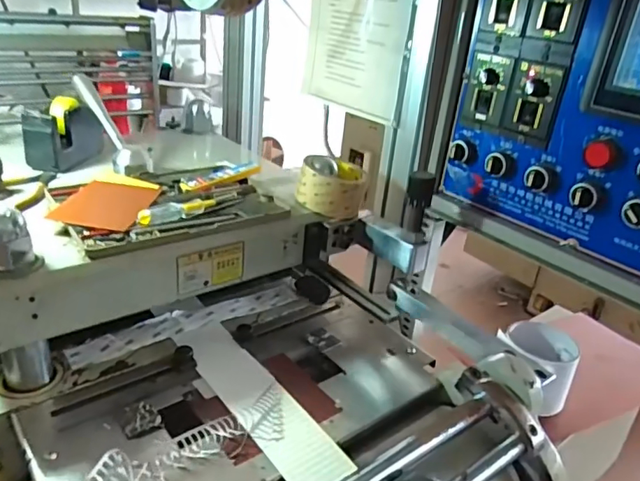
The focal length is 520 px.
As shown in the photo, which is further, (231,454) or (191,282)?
(191,282)

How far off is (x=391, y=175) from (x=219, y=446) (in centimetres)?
44.3

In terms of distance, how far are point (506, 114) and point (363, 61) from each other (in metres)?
0.236

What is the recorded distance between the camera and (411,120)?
2.333 ft

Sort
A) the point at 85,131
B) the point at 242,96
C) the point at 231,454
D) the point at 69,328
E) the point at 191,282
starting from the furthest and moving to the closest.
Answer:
the point at 242,96
the point at 85,131
the point at 191,282
the point at 69,328
the point at 231,454

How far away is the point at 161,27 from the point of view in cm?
156.6

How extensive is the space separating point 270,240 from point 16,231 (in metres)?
0.281

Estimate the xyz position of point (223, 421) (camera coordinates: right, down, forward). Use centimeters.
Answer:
(-9.4, 17.7, 51.3)

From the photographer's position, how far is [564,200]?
0.574 meters

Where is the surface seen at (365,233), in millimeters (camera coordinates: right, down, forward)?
(61, -9, 715)

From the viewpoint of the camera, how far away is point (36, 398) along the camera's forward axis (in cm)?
54.8

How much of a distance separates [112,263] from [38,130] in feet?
0.952

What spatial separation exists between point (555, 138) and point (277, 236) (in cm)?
34.1

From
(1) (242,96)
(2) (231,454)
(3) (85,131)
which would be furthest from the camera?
(1) (242,96)

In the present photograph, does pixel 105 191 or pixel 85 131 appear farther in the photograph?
pixel 85 131

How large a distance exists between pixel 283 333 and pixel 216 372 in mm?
112

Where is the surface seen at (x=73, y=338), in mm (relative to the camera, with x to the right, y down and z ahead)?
(-294, 116, 624)

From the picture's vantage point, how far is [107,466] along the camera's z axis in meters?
0.436

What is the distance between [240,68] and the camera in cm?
103.8

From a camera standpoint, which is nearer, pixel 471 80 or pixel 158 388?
pixel 158 388

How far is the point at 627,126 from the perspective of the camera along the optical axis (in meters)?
0.508

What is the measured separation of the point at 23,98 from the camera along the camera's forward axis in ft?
3.436

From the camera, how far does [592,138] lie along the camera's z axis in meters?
0.537
